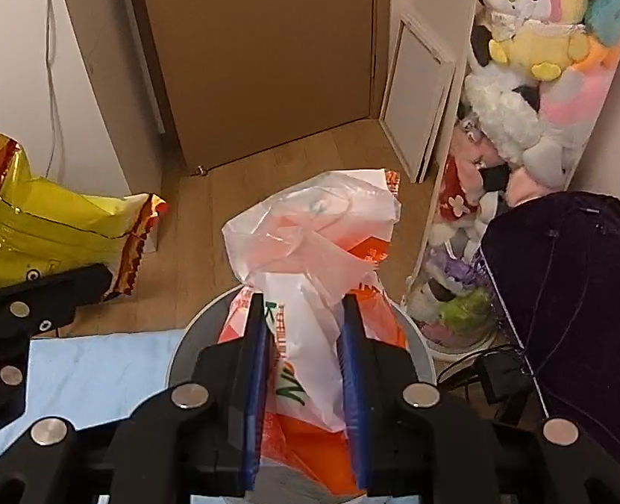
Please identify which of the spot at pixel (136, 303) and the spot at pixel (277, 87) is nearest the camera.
spot at pixel (136, 303)
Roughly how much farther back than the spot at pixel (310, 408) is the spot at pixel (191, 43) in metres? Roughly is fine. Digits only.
1.2
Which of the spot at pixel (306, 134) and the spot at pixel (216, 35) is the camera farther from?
spot at pixel (306, 134)
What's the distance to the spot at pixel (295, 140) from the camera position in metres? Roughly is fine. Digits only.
1.8
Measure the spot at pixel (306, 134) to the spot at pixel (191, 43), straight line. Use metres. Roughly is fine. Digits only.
0.6
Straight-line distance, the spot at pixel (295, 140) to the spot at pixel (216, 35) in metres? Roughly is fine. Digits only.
0.6
